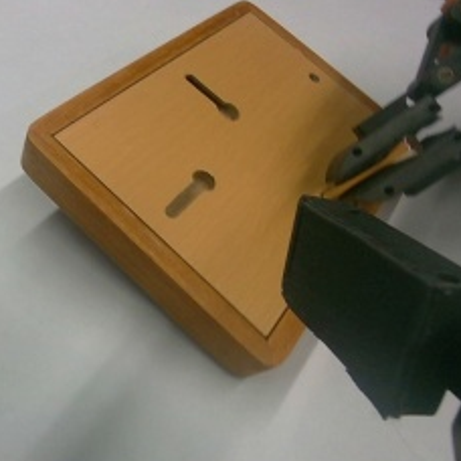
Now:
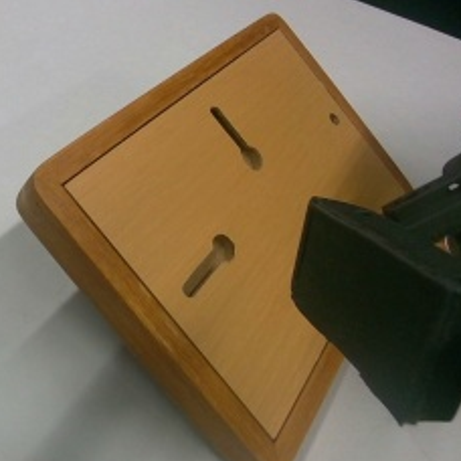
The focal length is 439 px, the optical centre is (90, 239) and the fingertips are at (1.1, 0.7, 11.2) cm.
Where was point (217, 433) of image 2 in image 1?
[211, 337]
